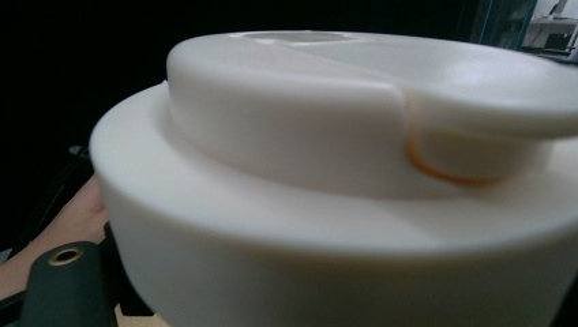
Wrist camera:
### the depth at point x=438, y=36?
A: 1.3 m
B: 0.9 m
A

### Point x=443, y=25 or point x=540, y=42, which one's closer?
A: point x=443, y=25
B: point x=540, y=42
A

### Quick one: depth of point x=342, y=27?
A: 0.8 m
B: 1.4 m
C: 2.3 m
B

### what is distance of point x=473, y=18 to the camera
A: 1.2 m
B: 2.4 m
A

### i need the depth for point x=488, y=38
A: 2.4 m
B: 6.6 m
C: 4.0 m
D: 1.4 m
D

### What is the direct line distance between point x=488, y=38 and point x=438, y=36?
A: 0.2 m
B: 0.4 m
B

